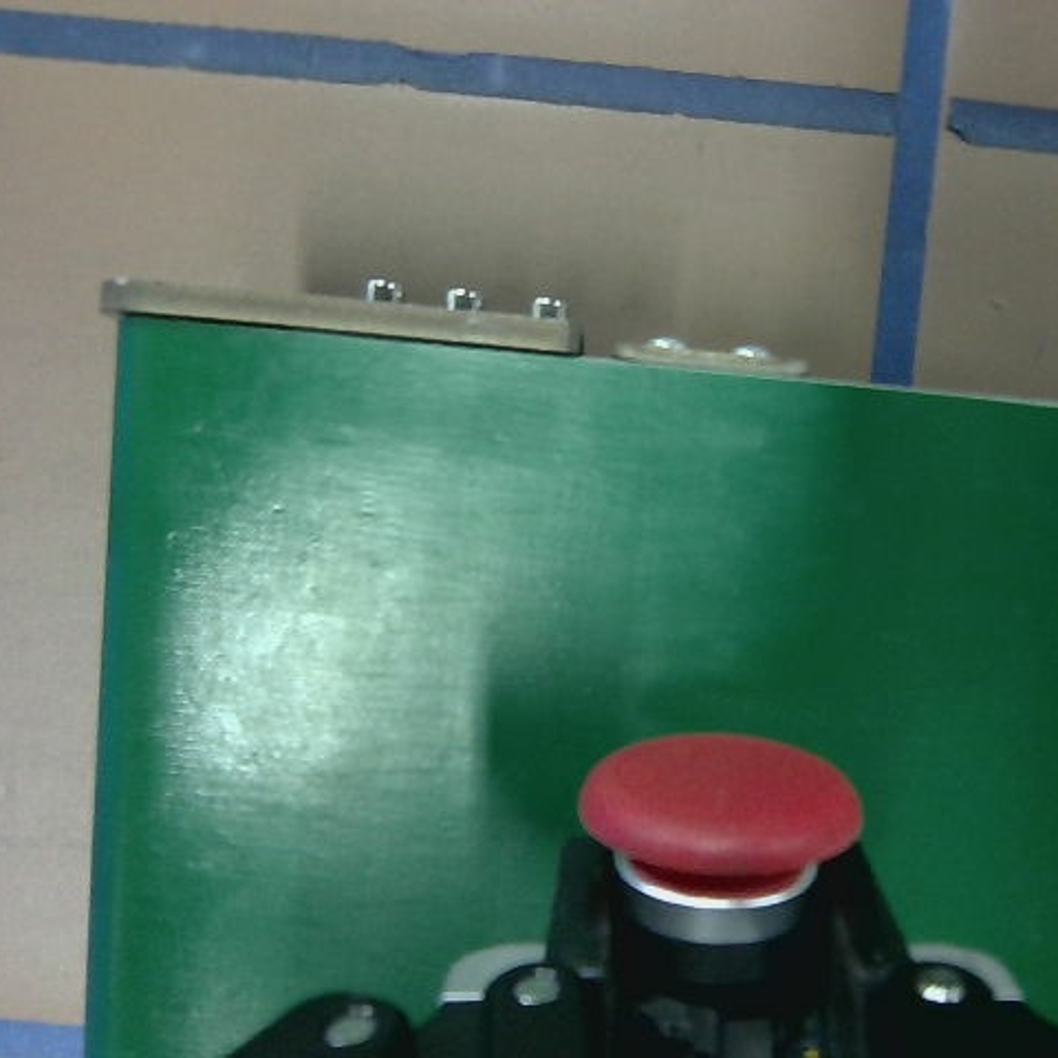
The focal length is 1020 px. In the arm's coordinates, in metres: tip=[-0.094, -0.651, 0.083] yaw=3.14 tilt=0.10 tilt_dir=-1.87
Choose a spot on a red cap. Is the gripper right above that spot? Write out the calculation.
Red cap: at (717, 814)
Spot straight below the gripper: (726, 899)
Gap right in the picture: about -0.002 m
Gap up in the picture: about 0.019 m
Picture right, in the arm's axes = (cos(yaw), sin(yaw)) = (cos(3.14), sin(3.14)) = (-1.000, 0.002)
Picture up, in the arm's axes = (-sin(yaw), cos(yaw)) = (-0.002, -1.000)
Move = gap right * picture right + gap up * picture up = -0.002 * (-1.000, 0.002) + 0.019 * (-0.002, -1.000) = (0.002, -0.019) m
Goal = tip + move = (-0.094, -0.651) + (0.002, -0.019) = (-0.092, -0.670) m
Distance to move = sqrt(0.002^2 + (-0.019)^2) = 0.019 m
Lined up (within 0.02 m)? 0.019 < 0.02, so yes
